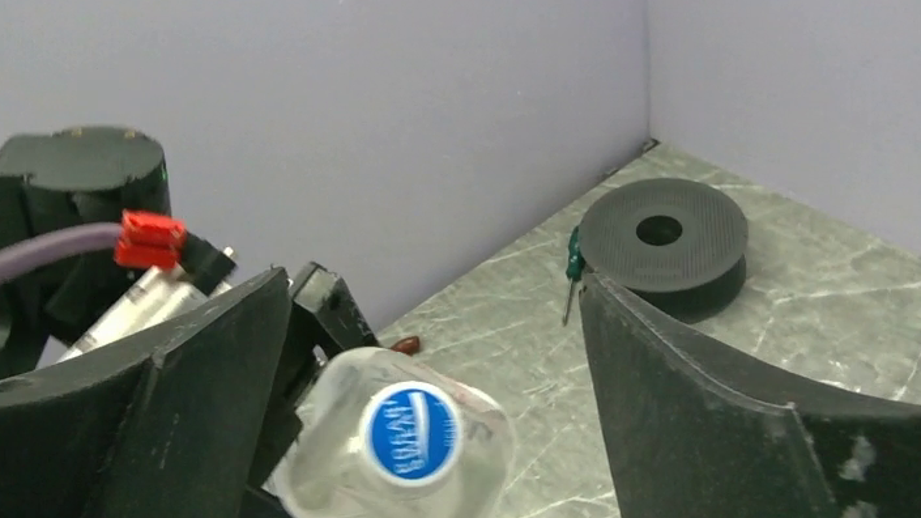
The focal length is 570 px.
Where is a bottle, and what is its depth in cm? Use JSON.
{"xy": [399, 461], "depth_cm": 16.6}
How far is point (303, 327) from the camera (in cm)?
25.2
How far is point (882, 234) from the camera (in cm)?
68.1
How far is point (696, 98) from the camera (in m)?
0.83
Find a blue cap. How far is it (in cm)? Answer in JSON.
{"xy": [409, 428], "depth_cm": 16.4}
